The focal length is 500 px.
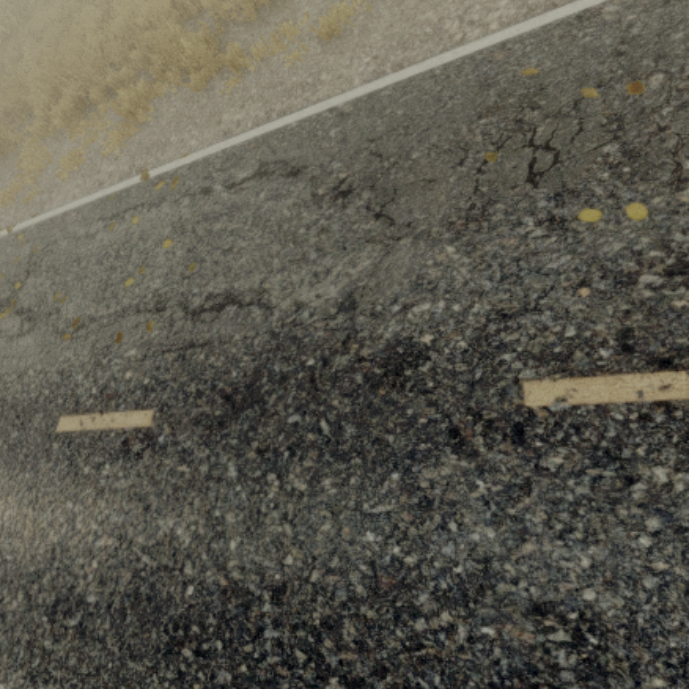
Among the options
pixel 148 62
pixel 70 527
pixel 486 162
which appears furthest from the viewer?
pixel 148 62

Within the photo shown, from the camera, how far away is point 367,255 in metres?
4.54

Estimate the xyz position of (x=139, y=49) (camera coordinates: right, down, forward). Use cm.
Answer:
(-345, -489, 857)

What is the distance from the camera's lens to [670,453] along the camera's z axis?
2930 millimetres

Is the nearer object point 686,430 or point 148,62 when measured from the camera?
point 686,430

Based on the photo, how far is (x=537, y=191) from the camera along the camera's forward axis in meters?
4.06

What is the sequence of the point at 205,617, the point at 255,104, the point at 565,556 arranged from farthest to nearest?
the point at 255,104
the point at 205,617
the point at 565,556

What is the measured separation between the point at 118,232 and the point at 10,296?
2241mm

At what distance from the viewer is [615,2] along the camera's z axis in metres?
4.59

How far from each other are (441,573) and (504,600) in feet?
1.30

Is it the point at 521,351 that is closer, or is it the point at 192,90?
the point at 521,351

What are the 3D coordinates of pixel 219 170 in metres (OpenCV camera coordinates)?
(-1.55, -2.11, 6.25)

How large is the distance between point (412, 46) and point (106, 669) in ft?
22.5

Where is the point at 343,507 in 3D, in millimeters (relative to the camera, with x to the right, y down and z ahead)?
(-13, 1211, 3644)

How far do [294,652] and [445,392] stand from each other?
212 cm

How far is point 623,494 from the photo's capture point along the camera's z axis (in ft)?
9.65

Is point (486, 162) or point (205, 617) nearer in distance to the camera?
point (205, 617)

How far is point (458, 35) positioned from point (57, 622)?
23.1 ft

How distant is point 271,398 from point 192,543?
54.8 inches

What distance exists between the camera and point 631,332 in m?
3.30

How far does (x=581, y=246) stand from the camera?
12.1 ft

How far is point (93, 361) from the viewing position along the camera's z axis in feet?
18.8

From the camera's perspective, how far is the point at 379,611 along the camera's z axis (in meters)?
3.24
